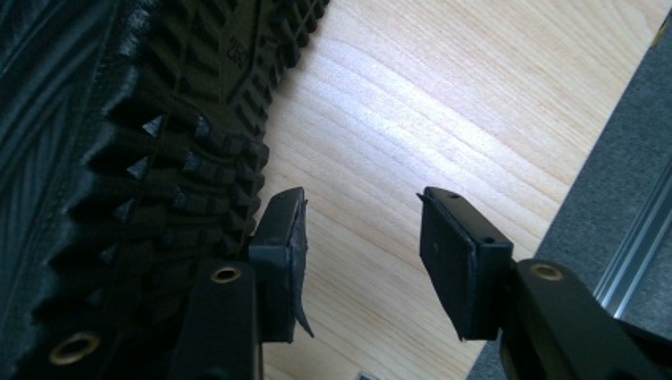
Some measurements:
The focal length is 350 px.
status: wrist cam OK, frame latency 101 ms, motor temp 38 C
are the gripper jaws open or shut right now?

The jaws are open, with a clear gap between them.

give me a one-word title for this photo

Tread

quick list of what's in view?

Two black gripper jaws, a black item with a chunky treaded surface, a pale wood-grain surface, a grey area and a metal strip at the right.

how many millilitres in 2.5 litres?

2.5 litres is 2500 millilitres.

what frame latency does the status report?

The reported frame latency is 101 ms.

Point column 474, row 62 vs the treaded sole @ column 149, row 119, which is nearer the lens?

treaded sole @ column 149, row 119

